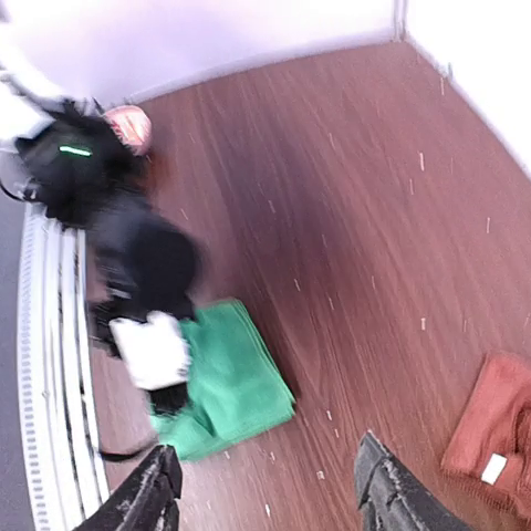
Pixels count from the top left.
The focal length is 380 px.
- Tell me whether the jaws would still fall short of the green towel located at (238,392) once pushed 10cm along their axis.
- Yes
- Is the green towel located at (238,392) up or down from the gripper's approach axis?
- It's down.
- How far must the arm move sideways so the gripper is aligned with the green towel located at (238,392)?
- About 28mm left, I think.
